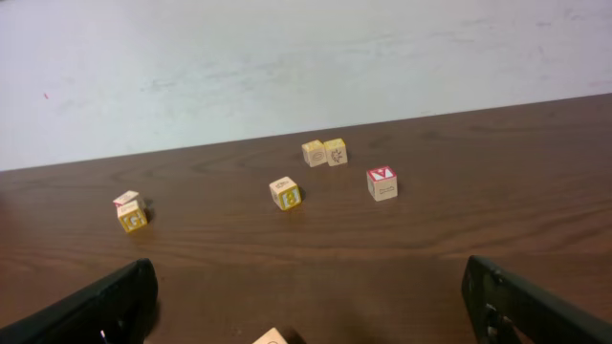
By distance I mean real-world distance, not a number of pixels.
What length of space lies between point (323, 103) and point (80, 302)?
0.543 meters

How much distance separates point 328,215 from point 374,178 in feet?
0.244

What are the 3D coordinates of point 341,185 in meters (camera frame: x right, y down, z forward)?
(0.055, 0.022, 0.442)

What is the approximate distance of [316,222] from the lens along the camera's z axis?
1.260ft

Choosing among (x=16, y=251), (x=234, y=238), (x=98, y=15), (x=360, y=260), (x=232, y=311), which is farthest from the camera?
(x=98, y=15)

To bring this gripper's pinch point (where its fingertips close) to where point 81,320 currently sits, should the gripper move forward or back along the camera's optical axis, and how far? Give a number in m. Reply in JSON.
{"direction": "back", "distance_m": 0.029}

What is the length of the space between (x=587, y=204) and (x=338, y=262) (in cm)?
26.8

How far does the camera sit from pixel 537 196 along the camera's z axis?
0.345 meters

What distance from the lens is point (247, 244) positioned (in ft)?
1.227

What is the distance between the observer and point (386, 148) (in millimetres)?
506

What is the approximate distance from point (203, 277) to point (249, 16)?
420 millimetres

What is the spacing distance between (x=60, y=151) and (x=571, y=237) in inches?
37.90

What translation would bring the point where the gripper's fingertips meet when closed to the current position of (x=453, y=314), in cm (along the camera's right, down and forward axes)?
(12.2, 8.2, 15.4)

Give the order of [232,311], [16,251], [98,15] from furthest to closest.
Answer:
[98,15] → [16,251] → [232,311]

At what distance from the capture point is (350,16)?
1.628 feet

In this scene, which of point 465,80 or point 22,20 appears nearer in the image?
point 465,80

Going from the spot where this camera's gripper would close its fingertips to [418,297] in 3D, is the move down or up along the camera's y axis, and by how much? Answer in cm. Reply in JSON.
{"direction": "down", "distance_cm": 7.6}

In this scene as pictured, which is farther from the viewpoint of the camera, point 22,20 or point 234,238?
point 22,20

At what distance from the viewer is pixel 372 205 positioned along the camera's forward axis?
1.279 feet

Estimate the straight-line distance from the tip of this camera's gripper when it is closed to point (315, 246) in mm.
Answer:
260

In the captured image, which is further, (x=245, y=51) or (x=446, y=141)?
(x=245, y=51)

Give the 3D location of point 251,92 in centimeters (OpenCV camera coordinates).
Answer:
(-9.8, -15.0, 59.4)

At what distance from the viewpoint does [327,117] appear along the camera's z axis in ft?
1.946

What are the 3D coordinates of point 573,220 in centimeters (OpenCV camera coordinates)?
(27.0, 5.0, 30.7)

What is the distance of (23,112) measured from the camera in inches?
27.65

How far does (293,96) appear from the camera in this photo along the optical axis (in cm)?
58.3

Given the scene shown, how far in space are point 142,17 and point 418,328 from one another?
0.632 m
